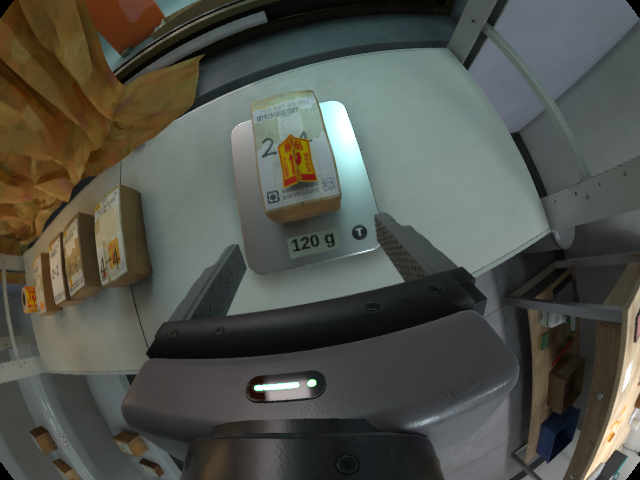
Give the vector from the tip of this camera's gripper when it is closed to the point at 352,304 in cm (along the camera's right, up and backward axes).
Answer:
(2.0, -1.8, 11.5)

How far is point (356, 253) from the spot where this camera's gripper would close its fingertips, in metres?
0.10

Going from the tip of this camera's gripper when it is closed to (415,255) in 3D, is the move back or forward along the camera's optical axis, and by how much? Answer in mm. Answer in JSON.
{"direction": "back", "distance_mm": 76}

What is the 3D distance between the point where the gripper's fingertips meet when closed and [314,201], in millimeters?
52

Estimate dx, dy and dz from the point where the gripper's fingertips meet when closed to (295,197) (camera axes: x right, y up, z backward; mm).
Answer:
(-14, 43, -36)

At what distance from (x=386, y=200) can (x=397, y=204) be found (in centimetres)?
1.5

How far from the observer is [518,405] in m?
0.93

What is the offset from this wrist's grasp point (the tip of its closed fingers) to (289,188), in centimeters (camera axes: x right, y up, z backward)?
(-2.0, 5.2, -3.7)

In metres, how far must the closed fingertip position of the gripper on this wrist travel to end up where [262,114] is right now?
0.16

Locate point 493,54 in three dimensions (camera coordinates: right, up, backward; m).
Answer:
(0.513, 0.549, -0.398)

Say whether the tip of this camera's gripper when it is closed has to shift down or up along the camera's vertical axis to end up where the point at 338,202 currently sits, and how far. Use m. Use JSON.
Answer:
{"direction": "up", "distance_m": 0.041}

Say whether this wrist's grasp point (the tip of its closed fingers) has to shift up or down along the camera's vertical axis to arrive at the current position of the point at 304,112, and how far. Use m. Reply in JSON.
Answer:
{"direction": "up", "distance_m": 0.143}

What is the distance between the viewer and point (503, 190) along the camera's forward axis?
0.928ft

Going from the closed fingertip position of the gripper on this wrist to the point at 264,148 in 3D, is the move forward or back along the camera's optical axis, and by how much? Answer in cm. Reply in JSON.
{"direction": "forward", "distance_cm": 4.4}

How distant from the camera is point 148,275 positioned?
11.46 inches

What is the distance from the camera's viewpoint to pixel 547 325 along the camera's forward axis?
2.462ft

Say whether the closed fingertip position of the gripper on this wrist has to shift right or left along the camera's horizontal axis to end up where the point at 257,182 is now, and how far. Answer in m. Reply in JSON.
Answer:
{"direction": "left", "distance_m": 0.070}

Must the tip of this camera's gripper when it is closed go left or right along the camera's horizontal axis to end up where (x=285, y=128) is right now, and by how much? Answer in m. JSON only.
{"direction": "left", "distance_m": 0.027}

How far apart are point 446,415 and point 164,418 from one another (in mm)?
65

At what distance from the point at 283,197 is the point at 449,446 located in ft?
0.72
